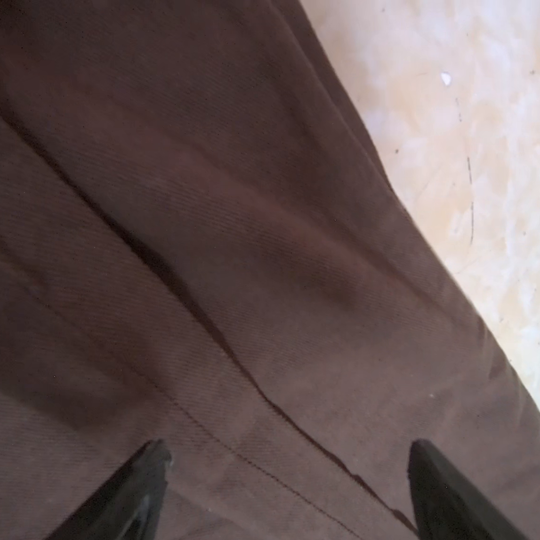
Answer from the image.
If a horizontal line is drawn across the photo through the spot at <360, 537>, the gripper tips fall above it.
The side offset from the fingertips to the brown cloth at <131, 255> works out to 5.3 centimetres to the left.
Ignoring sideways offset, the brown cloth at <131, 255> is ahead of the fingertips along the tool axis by 3.8 centimetres.
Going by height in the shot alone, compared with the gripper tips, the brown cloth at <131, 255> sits higher.
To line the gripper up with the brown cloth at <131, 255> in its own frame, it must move 4.6 centimetres up.
